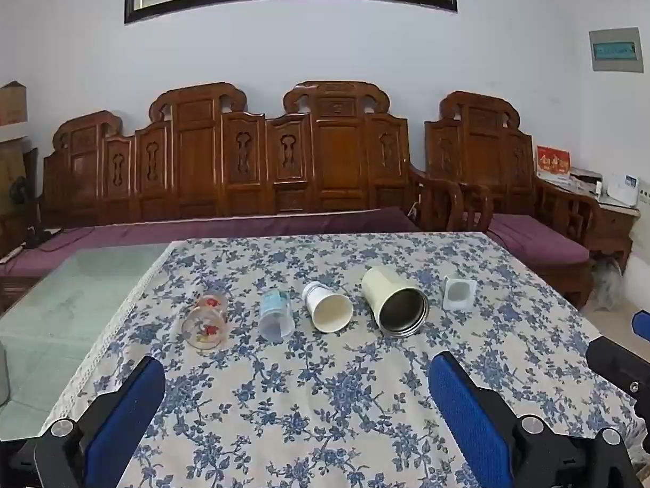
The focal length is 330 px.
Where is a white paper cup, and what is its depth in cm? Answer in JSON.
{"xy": [326, 308], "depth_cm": 53.0}
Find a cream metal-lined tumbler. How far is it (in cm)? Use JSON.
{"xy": [396, 301], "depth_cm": 52.9}
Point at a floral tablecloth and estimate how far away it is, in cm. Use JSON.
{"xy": [299, 415], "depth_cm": 38.7}
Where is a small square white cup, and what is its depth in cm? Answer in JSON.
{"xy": [459, 293], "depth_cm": 57.2}
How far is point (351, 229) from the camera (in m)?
1.32
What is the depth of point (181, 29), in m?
1.32
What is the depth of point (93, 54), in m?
1.33
